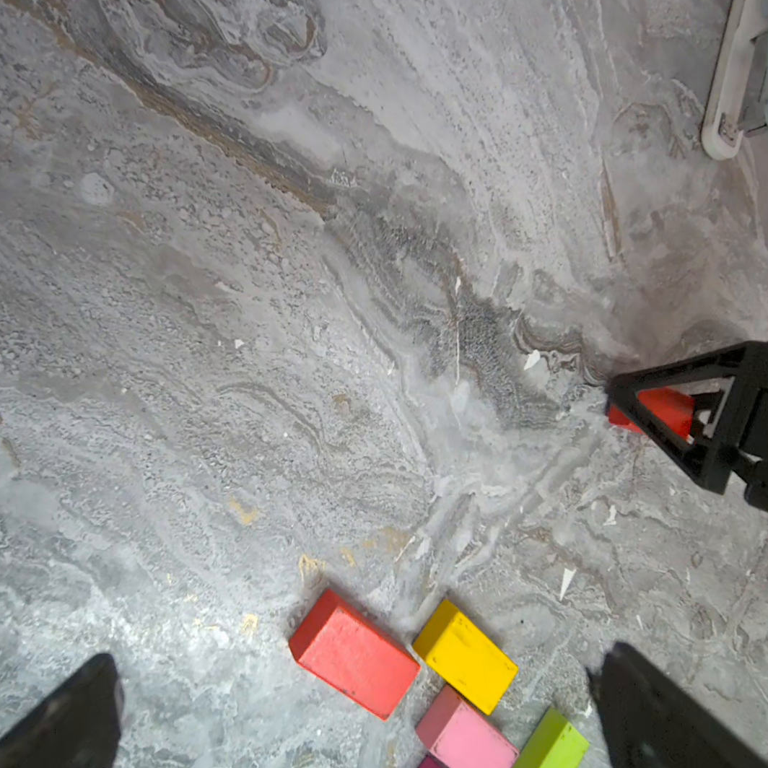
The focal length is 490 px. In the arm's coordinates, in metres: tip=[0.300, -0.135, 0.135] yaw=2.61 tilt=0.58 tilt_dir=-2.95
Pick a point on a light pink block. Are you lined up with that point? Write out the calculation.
Light pink block: pixel (468, 745)
Spot straight below the gripper: (234, 495)
Error right in the picture ≈ 0.114 m
Error up in the picture ≈ -0.139 m
Picture right, in the arm's axes = (cos(yaw), sin(yaw)) = (cos(2.61), sin(2.61)) = (-0.862, 0.507)
Picture up, in the arm's axes = (-sin(yaw), cos(yaw)) = (-0.507, -0.862)
Move = error right × picture right + error up × picture up = 0.114 × (-0.862, 0.507) + (-0.139) × (-0.507, -0.862) = (-0.028, 0.178) m
New position = tip + move = (0.300, -0.135) + (-0.028, 0.178) = (0.272, 0.043) m
Distance to move = √((-0.028)² + 0.178²) = 0.180 m
Lined up (within 0.02 m)? 0.180 ≥ 0.02, so no
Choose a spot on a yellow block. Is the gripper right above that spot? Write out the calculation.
Yellow block: pixel (453, 645)
Spot straight below the gripper: (234, 495)
Error right in the picture ≈ 0.103 m
Error up in the picture ≈ -0.083 m
Picture right, in the arm's axes = (cos(yaw), sin(yaw)) = (cos(2.61), sin(2.61)) = (-0.862, 0.507)
Picture up, in the arm's axes = (-sin(yaw), cos(yaw)) = (-0.507, -0.862)
Move = error right × picture right + error up × picture up = 0.103 × (-0.862, 0.507) + (-0.083) × (-0.507, -0.862) = (-0.047, 0.124) m
New position = tip + move = (0.300, -0.135) + (-0.047, 0.124) = (0.253, -0.011) m
Distance to move = √((-0.047)² + 0.124²) = 0.133 m
Lined up (within 0.02 m)? 0.133 ≥ 0.02, so no
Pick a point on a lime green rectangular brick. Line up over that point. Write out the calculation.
Lime green rectangular brick: pixel (549, 759)
Spot straight below the gripper: (234, 495)
Error right in the picture ≈ 0.173 m
Error up in the picture ≈ -0.168 m
Picture right, in the arm's axes = (cos(yaw), sin(yaw)) = (cos(2.61), sin(2.61)) = (-0.862, 0.507)
Picture up, in the arm's axes = (-sin(yaw), cos(yaw)) = (-0.507, -0.862)
Move = error right × picture right + error up × picture up = 0.173 × (-0.862, 0.507) + (-0.168) × (-0.507, -0.862) = (-0.064, 0.233) m
New position = tip + move = (0.300, -0.135) + (-0.064, 0.233) = (0.236, 0.098) m
Distance to move = √((-0.064)² + 0.233²) = 0.242 m
Lined up before the move (within 0.02 m)? 0.242 ≥ 0.02, so no
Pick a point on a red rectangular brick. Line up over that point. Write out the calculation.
Red rectangular brick: pixel (342, 648)
Spot straight below the gripper: (234, 495)
Error right in the picture ≈ 0.042 m
Error up in the picture ≈ -0.068 m
Picture right, in the arm's axes = (cos(yaw), sin(yaw)) = (cos(2.61), sin(2.61)) = (-0.862, 0.507)
Picture up, in the arm's axes = (-sin(yaw), cos(yaw)) = (-0.507, -0.862)
Move = error right × picture right + error up × picture up = 0.042 × (-0.862, 0.507) + (-0.068) × (-0.507, -0.862) = (-0.002, 0.080) m
New position = tip + move = (0.300, -0.135) + (-0.002, 0.080) = (0.298, -0.055) m
Distance to move = √((-0.002)² + 0.080²) = 0.080 m
Lined up before the move (within 0.02 m)? 0.080 ≥ 0.02, so no
